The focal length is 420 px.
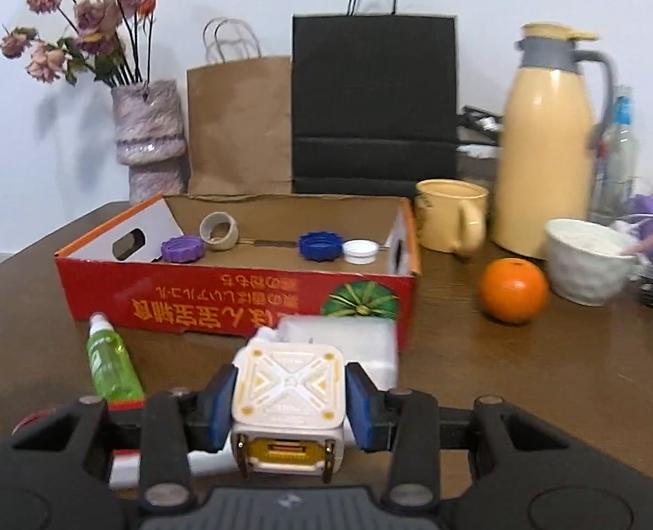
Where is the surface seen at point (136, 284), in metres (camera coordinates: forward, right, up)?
(0.333, -0.164, -0.016)

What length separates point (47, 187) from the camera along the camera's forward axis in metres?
0.862

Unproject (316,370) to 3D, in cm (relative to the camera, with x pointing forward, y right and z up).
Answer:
(13.3, -0.3, -3.4)

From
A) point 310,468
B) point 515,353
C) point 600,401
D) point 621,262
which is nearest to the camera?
point 310,468

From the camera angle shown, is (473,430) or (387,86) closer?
(473,430)

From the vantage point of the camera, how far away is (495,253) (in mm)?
533

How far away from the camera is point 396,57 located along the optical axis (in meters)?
0.558

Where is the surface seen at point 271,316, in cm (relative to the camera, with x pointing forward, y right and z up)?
(32.8, -4.4, -4.1)

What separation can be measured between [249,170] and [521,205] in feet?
1.445

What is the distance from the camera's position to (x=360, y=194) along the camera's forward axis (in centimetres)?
64.5

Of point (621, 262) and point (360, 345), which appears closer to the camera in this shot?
point (360, 345)

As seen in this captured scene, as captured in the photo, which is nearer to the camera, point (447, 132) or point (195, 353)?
point (195, 353)

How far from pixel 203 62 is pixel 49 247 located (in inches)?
17.37

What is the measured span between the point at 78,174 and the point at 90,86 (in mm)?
214

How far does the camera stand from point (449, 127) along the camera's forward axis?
583 mm

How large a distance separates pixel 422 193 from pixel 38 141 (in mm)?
902

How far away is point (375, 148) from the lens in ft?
2.020

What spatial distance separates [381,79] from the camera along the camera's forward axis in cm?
57.5

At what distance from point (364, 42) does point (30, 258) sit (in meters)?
0.608

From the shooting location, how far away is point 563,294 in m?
0.407

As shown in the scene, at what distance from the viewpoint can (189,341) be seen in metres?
0.343

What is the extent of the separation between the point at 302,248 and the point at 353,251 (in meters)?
0.060

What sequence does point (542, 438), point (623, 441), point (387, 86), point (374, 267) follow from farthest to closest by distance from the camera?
point (387, 86) → point (374, 267) → point (623, 441) → point (542, 438)
